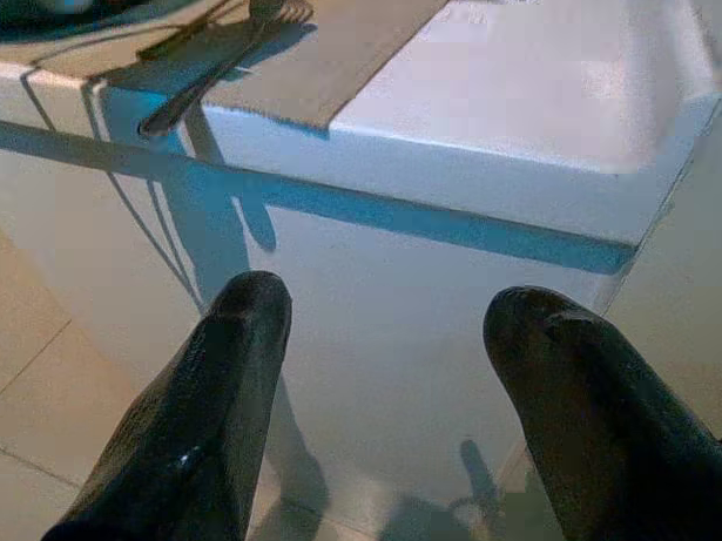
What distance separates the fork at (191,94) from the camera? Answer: The fork at (191,94) sits about 24.7 centimeters away.
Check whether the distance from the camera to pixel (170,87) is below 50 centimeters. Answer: Yes
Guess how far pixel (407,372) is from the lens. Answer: Approximately 36.9 centimeters.
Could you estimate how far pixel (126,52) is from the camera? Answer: 29.5 centimeters or so.
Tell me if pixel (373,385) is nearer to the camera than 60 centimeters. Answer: Yes
